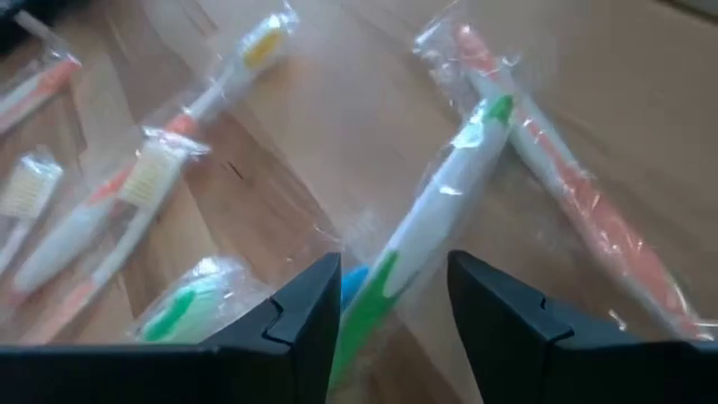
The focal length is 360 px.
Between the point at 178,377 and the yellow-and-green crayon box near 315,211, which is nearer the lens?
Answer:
This photo doesn't show any yellow-and-green crayon box.
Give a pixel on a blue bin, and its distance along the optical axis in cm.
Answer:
I'd need a view that shows the blue bin, and this one doesn't.
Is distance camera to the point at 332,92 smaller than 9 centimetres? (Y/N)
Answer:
N
